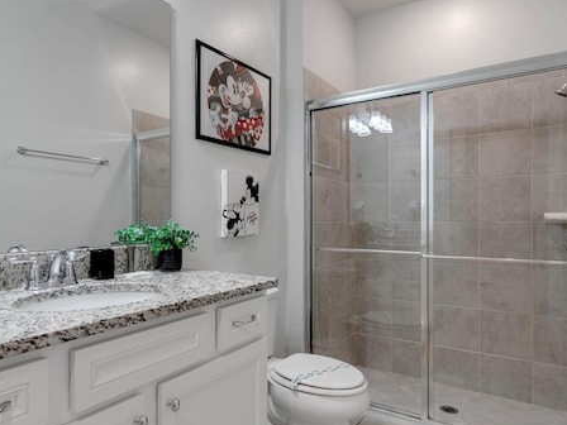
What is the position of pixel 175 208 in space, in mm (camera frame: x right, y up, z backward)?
(-491, 18, -1715)

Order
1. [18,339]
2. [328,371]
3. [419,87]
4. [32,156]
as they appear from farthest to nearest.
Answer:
[419,87] → [328,371] → [32,156] → [18,339]

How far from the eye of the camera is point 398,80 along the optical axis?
306 centimetres

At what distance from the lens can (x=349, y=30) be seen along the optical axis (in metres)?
3.13

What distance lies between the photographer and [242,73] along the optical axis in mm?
2117

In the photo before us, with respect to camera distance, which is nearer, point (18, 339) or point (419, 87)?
point (18, 339)

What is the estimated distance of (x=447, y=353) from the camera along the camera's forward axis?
2.50 metres

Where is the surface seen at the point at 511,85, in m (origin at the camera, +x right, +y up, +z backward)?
(1.33, 0.74, -2.31)

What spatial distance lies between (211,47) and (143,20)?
39 centimetres

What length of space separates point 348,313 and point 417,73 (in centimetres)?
187

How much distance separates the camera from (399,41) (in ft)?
10.0

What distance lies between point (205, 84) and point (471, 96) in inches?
64.3

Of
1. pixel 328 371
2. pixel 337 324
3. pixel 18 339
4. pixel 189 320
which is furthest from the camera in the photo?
pixel 337 324

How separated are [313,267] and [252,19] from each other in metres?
1.55

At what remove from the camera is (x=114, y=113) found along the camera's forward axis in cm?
153

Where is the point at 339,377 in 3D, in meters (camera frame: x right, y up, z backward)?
(0.25, -0.74, -1.69)

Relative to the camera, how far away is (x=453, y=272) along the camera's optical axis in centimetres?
246

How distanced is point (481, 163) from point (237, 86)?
5.27ft

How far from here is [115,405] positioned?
86 cm

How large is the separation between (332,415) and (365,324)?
1.23 m

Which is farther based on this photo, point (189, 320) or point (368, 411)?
point (368, 411)

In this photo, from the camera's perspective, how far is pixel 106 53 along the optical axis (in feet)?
4.93

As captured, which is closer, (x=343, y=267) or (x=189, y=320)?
(x=189, y=320)
